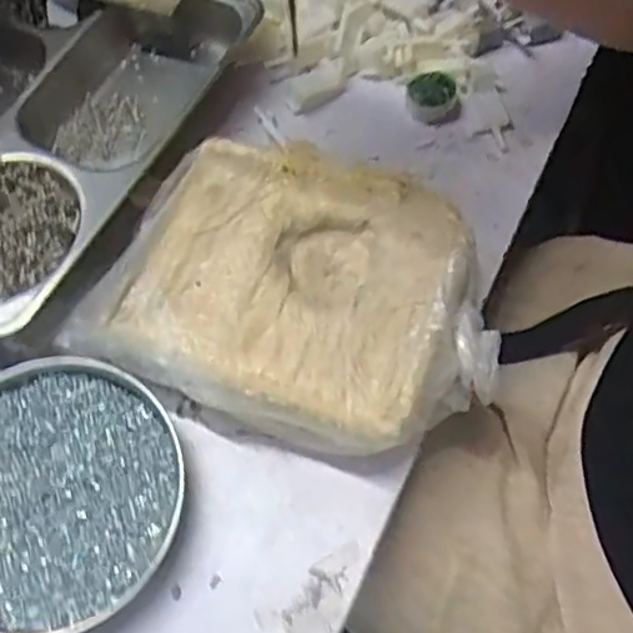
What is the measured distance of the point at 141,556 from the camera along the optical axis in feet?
1.209

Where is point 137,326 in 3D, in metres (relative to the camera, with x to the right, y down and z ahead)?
(-0.098, 0.005, 0.407)

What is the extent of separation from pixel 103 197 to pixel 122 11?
0.527 ft

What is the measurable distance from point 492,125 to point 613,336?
0.156 m

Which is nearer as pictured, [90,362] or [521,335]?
[90,362]

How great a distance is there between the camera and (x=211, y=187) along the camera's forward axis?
452 mm

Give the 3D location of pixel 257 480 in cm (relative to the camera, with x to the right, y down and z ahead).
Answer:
(-3.1, 8.7, 39.9)

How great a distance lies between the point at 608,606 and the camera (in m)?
0.398

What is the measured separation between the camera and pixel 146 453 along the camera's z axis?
1.294 ft

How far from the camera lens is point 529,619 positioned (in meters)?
0.408

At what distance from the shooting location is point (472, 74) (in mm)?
505

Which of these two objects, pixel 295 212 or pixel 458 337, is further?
pixel 295 212

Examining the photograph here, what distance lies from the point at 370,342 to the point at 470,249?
0.257 feet

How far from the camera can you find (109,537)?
0.375 m

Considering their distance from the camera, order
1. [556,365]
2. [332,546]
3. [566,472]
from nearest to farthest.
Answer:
1. [332,546]
2. [566,472]
3. [556,365]

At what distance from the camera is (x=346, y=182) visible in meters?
0.436

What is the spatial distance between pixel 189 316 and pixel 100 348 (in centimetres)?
5.1

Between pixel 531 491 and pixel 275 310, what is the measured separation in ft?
0.585

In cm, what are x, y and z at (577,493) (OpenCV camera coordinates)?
(14.3, 9.7, 41.8)

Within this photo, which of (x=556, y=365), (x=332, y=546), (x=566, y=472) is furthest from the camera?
(x=556, y=365)

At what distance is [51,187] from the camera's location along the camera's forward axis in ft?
1.456

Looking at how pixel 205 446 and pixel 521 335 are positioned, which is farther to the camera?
pixel 521 335

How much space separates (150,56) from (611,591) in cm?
45.3
